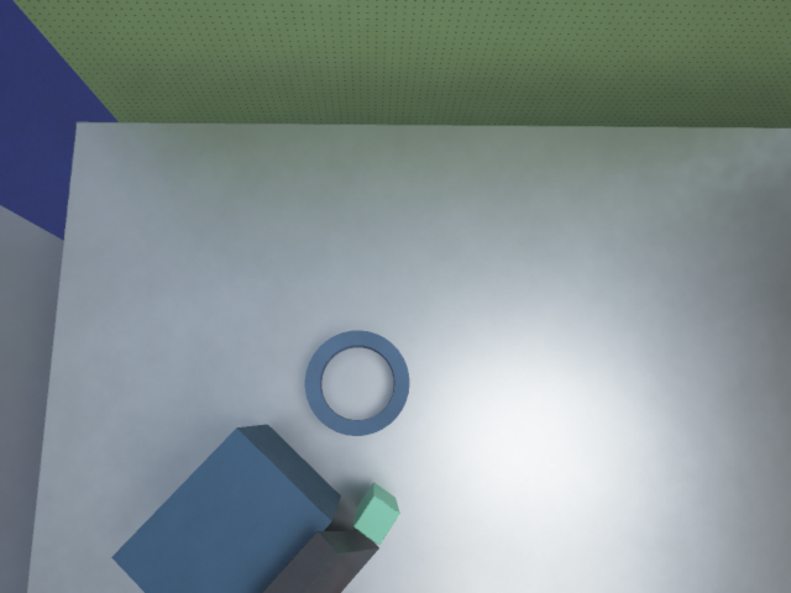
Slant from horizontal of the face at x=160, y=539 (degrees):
0
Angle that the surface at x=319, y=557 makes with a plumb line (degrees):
74
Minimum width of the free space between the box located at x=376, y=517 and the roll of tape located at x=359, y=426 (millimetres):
48
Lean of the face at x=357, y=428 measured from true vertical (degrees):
90
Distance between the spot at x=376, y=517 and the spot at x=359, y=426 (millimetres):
104
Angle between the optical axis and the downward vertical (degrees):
12
